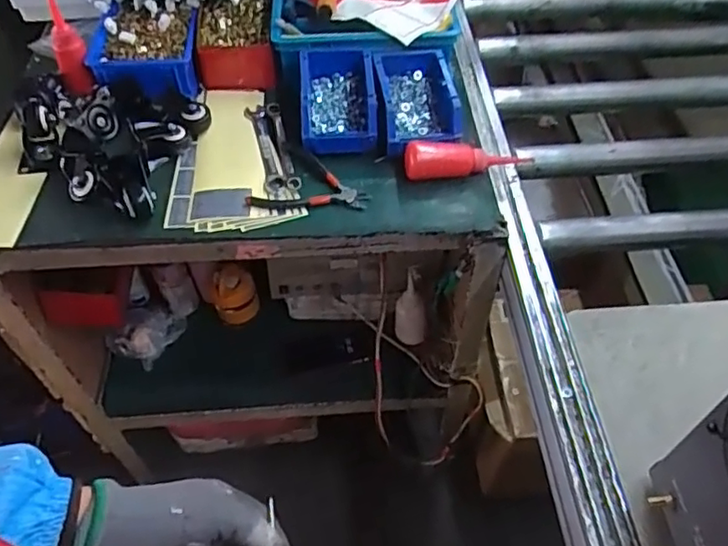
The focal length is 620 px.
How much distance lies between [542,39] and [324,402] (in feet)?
2.464

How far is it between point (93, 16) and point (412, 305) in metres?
0.716

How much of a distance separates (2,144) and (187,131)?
26.0 cm

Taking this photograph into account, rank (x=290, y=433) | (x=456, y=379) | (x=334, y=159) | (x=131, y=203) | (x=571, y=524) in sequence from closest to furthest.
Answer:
1. (x=571, y=524)
2. (x=131, y=203)
3. (x=334, y=159)
4. (x=456, y=379)
5. (x=290, y=433)

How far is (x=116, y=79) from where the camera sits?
87.6 cm

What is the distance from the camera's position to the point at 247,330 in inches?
46.27

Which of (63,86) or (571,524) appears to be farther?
(63,86)

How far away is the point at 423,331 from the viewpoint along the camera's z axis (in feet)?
3.822

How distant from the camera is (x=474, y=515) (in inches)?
53.77

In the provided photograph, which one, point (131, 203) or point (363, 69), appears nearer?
point (131, 203)

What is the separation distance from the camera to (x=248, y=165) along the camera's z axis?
2.736 feet

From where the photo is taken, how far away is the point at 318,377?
1097mm

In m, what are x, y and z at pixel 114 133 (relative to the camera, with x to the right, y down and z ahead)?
(-0.348, -0.194, 0.870)

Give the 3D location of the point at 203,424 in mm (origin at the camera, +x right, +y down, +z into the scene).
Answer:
(-290, 273, 1128)

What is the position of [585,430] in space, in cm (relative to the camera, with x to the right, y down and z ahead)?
(22.6, 16.1, 63.8)

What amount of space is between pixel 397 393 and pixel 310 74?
21.77 inches

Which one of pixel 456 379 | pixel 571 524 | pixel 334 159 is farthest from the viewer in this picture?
pixel 456 379

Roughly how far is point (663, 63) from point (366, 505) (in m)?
1.020

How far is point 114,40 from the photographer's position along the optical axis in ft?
2.994

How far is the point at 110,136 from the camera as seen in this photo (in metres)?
0.866

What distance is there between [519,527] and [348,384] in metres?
0.528

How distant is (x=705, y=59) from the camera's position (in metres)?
1.139
